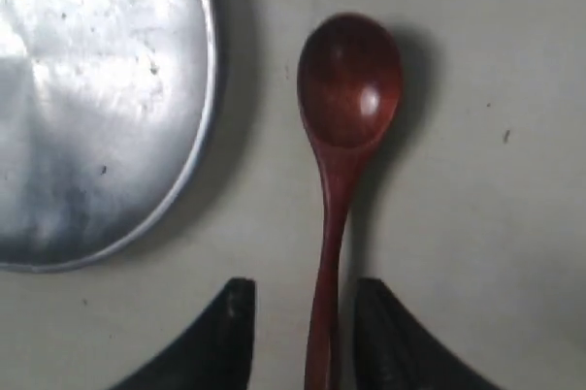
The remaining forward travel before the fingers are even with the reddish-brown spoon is 7.6 centimetres.
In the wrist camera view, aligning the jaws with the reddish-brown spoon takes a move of 1.7 centimetres right and 4.6 centimetres up.
